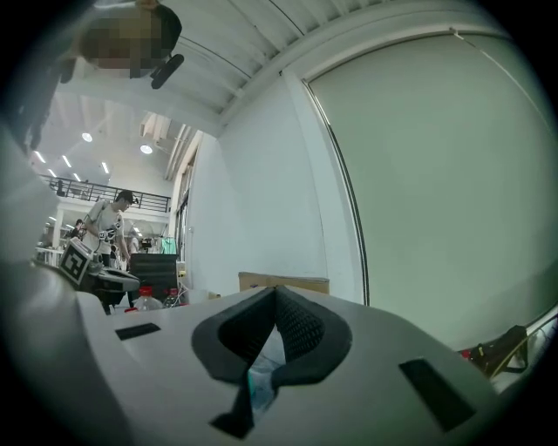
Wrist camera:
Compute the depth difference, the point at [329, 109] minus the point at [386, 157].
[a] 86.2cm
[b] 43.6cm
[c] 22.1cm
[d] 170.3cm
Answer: c
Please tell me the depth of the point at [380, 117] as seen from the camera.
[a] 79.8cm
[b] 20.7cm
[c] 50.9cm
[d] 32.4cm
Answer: c
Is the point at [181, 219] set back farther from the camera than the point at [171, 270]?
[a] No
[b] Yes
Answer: b
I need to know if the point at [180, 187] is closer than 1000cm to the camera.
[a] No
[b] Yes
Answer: b
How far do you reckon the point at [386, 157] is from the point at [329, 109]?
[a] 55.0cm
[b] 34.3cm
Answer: a
